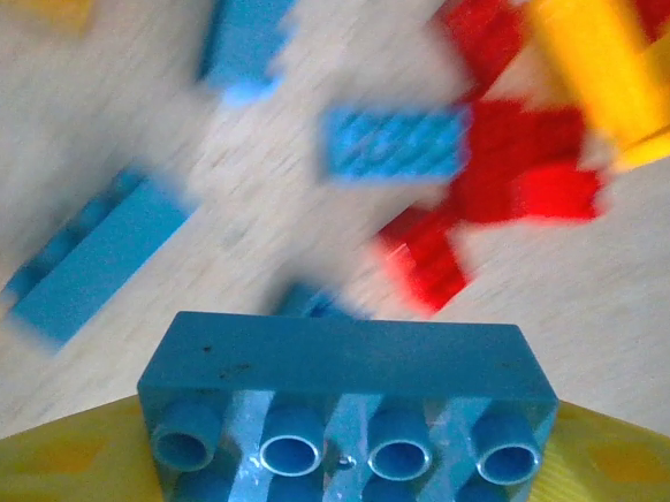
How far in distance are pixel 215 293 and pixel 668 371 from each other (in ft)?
1.330

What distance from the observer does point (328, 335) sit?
0.079 m

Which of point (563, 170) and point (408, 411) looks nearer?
point (408, 411)

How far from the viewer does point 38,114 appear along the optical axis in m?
0.153

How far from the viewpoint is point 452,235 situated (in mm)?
219

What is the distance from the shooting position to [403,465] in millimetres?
68

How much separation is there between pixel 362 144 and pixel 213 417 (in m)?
0.141

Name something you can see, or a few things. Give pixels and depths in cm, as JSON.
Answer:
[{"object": "blue brick", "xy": [347, 424], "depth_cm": 6.8}]

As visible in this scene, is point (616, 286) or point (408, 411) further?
point (616, 286)

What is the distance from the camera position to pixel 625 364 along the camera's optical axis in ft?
1.167

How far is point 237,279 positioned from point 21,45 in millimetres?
113

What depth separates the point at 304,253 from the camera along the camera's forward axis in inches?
8.22

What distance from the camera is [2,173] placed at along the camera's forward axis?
0.152 metres

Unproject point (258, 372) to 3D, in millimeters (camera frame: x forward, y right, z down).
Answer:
(70, -12, 19)

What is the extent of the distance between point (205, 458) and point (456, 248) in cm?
17.7

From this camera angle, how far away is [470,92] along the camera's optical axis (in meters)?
0.226

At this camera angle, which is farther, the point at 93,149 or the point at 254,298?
the point at 254,298

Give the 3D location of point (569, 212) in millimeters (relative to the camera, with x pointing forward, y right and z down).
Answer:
(250, 132, -22)
